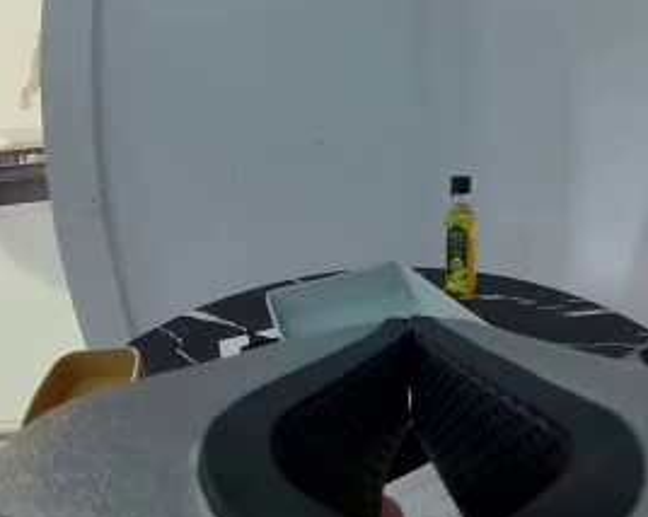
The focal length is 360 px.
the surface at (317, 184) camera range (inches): 40.8
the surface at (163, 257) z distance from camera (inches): 36.9
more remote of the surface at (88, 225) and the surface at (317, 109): surface at (317, 109)
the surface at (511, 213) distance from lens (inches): 35.2
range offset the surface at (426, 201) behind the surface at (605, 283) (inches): 20.0
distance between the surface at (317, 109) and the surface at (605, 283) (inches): 34.1
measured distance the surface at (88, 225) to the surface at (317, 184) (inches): 23.1
